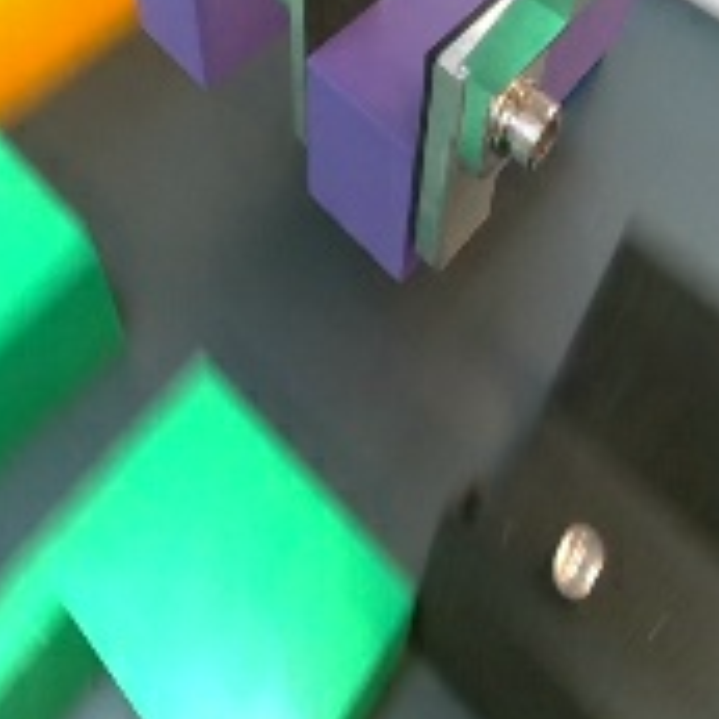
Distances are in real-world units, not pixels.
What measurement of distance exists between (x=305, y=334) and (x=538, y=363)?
0.218ft

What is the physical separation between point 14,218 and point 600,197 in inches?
6.93

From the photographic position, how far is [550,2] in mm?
113

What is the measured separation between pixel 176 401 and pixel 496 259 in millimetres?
105

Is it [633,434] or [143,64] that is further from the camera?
[143,64]

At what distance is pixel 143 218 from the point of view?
204mm

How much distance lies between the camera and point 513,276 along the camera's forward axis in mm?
199

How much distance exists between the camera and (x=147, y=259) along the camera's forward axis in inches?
7.77

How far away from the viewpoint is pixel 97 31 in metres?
0.23

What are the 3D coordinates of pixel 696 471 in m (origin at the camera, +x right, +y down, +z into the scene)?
(0.079, 0.020, 0.156)

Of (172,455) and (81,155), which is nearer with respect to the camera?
(172,455)

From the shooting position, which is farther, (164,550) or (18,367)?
(18,367)

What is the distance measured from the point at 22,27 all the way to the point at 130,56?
3.8 centimetres

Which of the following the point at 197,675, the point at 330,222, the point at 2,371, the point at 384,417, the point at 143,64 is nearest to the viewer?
the point at 197,675

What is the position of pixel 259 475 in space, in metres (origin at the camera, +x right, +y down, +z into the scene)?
(-0.021, 0.018, 0.136)

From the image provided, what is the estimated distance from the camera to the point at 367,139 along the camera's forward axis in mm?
144

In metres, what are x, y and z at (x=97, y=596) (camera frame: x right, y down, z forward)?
(-0.050, 0.034, 0.125)

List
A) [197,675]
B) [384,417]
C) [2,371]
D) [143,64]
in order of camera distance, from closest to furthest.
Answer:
[197,675], [2,371], [384,417], [143,64]

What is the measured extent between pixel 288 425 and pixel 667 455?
0.310ft

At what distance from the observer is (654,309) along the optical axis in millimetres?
156

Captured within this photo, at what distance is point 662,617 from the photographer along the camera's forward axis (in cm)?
15.1

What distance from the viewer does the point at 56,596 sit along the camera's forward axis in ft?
0.41

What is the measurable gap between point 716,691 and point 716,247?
4.23 inches
